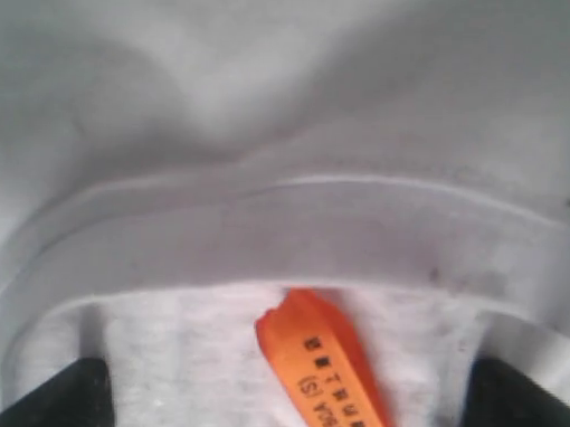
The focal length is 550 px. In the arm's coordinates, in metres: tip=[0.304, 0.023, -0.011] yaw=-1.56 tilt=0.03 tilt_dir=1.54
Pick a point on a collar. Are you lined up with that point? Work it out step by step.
Collar: at (291, 207)
Where the gripper would land: (295, 400)
Offset right in the picture ≈ -0.002 m
Offset up in the picture ≈ 0.047 m
Picture right, in the arm's axes = (cos(yaw), sin(yaw)) = (cos(-1.56), sin(-1.56)) = (0.011, -1.000)
Picture up, in the arm's axes = (-sin(yaw), cos(yaw)) = (1.000, 0.011)
Move = offset right * picture right + offset up * picture up = -0.002 * (0.011, -1.000) + 0.047 * (1.000, 0.011) = (0.047, 0.003) m
Target = tip + move = (0.304, 0.023) + (0.047, 0.003) = (0.351, 0.026) m
Distance to move = sqrt(0.047^2 + 0.003^2) = 0.047 m
Lined up (within 0.02 m)? 0.047 >= 0.02, so no
